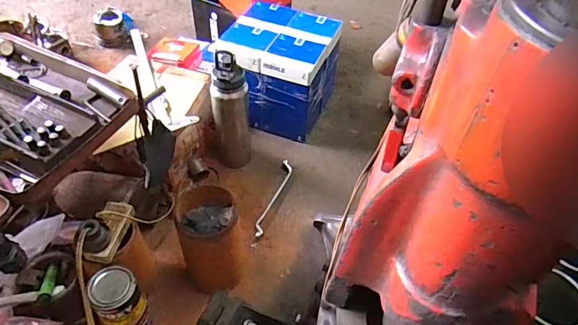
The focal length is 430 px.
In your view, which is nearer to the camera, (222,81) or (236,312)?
(236,312)

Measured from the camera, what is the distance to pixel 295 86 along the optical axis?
0.968 meters

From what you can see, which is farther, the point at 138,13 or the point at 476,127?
the point at 138,13

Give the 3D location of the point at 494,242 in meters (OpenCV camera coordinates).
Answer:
(0.127, 0.049, 0.265)

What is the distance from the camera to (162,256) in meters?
0.864

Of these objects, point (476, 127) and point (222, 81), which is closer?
point (476, 127)

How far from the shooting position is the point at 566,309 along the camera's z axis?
656 mm

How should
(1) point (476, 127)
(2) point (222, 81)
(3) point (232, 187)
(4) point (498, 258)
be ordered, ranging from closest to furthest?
(1) point (476, 127) < (4) point (498, 258) < (2) point (222, 81) < (3) point (232, 187)

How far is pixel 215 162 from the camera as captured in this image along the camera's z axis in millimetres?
1015

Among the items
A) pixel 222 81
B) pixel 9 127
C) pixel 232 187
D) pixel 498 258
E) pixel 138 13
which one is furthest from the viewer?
pixel 138 13

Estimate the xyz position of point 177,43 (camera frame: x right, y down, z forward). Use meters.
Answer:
(-0.282, -0.302, 1.086)

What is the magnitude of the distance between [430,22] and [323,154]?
2.489 ft

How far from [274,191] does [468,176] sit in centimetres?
73.6

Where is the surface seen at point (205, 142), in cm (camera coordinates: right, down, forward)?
(-20.1, -4.8, 103.5)

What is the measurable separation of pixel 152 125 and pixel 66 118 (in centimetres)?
19.8

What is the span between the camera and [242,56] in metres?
0.961

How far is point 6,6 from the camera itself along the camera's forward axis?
1.449 m

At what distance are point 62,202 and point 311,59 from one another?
0.578 m

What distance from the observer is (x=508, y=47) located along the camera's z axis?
19.6 centimetres

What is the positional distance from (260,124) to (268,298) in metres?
0.453

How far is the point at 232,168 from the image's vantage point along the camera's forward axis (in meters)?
1.013

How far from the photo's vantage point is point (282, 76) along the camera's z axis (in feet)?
3.128

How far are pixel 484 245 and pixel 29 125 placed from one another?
0.522 meters
